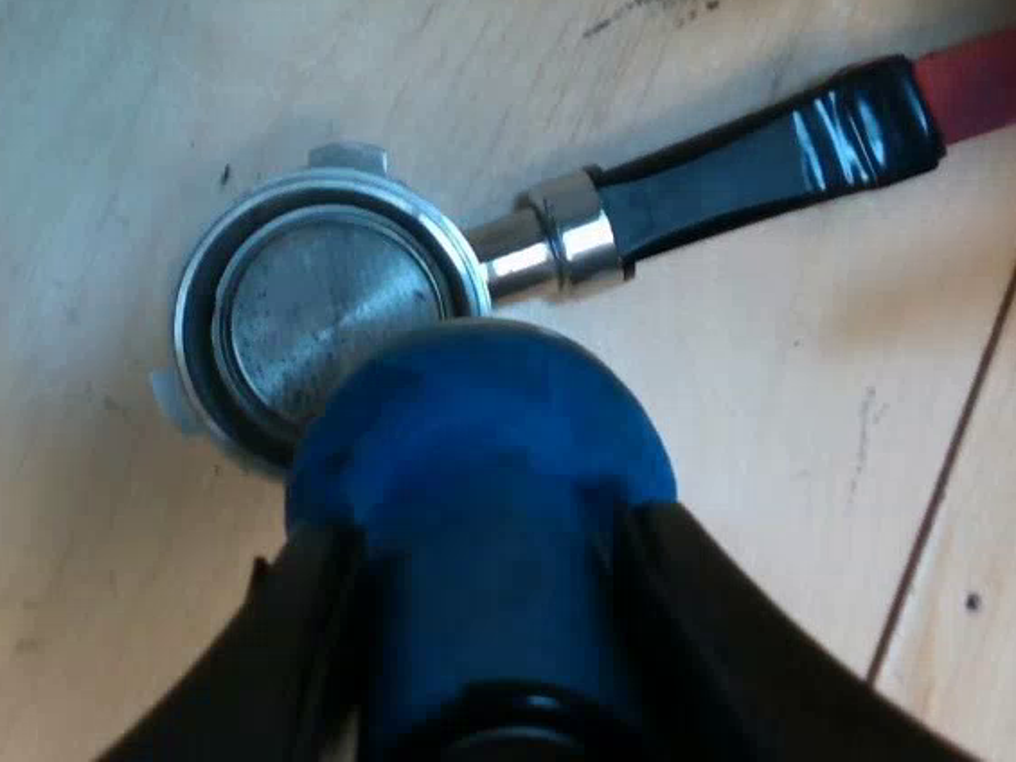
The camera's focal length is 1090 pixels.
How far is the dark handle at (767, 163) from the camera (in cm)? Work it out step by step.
True span ≈ 6.9 cm
Edges: (610, 220), (927, 106)
Apparent span = √((927 − 610)² + (220 − 106)²) = 337 px
Distance from the camera = focal length × true span ÷ apparent span = 1090 × 6.9 ÷ 337 = 22.3 cm
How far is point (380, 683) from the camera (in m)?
0.089
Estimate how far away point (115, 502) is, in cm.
23.1
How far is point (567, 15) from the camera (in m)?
0.244
